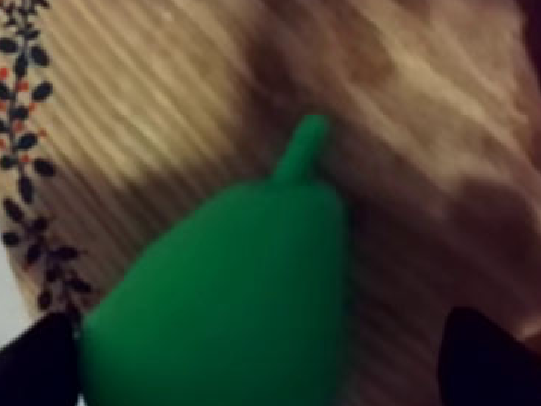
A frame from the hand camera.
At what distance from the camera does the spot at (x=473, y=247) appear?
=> About 14.3 centimeters from the camera.
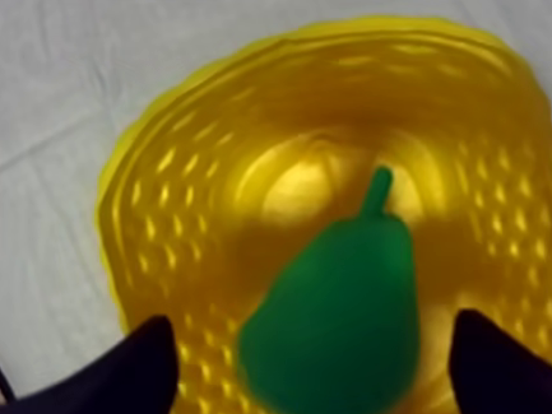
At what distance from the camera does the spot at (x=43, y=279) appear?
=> About 30.7 centimeters from the camera.
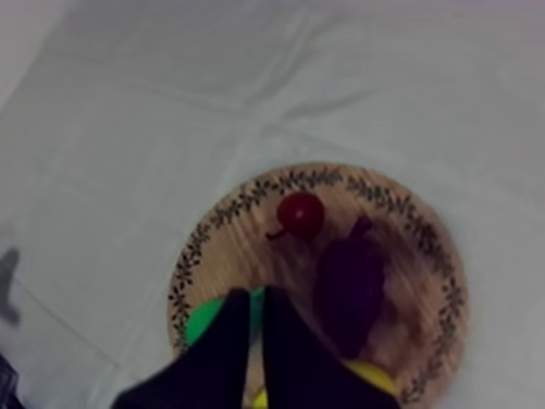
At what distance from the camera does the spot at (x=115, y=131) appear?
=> About 54.5 centimeters from the camera.
